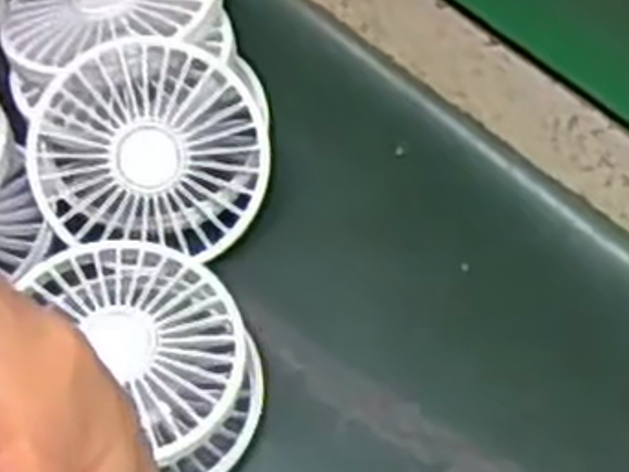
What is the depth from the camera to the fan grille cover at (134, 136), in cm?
49.9
